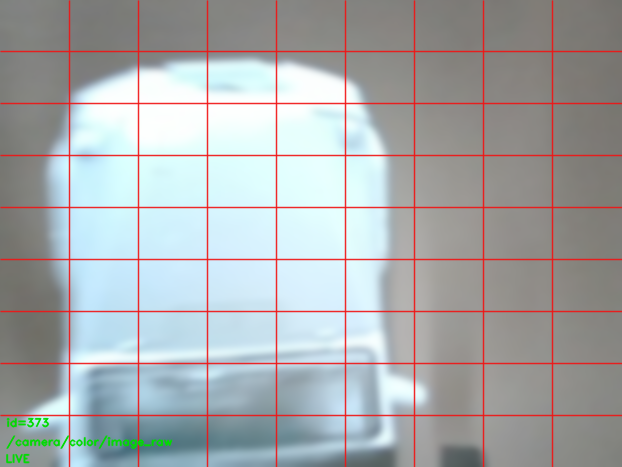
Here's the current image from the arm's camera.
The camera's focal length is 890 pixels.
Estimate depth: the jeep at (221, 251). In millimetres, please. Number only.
120

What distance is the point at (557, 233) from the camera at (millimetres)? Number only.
165

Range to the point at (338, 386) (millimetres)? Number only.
121

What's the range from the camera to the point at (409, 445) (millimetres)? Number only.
170

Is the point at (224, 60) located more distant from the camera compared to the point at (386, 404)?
yes

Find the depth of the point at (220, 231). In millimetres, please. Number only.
120

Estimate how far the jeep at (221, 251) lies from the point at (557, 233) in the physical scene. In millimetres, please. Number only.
74

